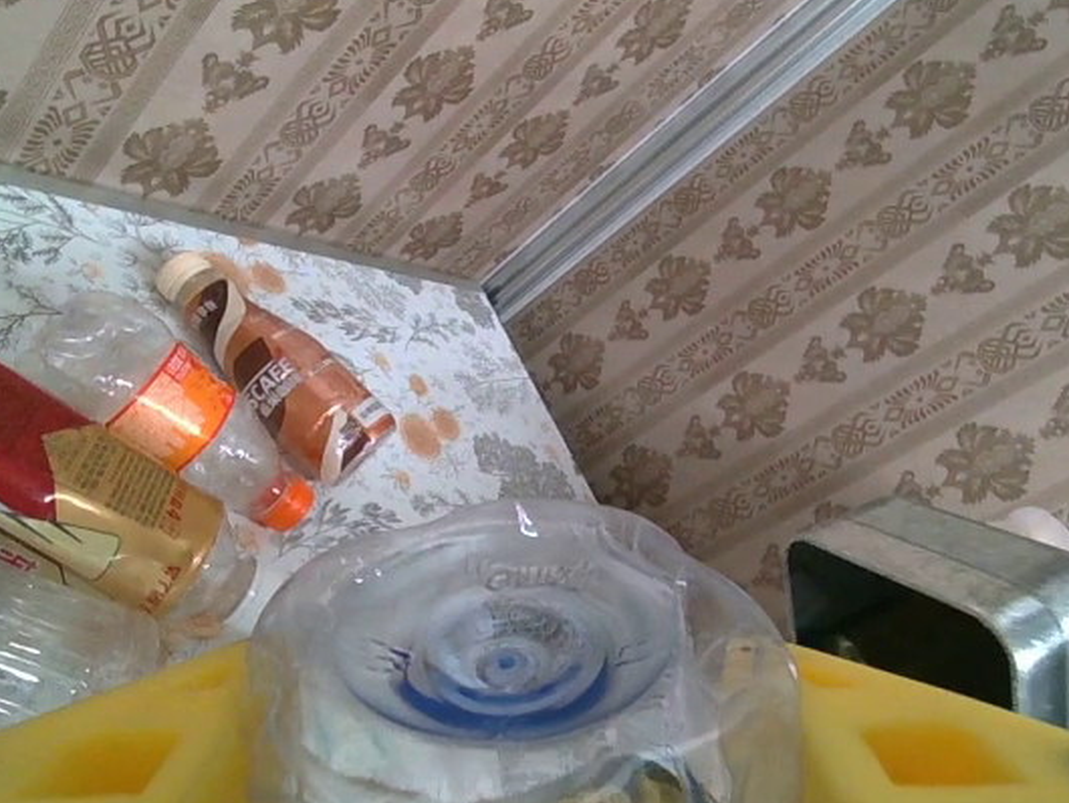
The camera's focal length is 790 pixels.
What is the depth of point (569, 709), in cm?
7.1
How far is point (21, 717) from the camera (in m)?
0.249
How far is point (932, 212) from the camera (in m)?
0.661
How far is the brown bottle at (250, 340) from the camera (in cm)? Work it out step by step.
Real size ≈ 16.5 cm
Edge pixels: (173, 258), (361, 458)
Size in pixels = √((361 − 173)² + (458 − 258)²) = 274 px
Depth = focal length × real size / size in pixels = 790 × 16.5 / 274 = 47.6 cm
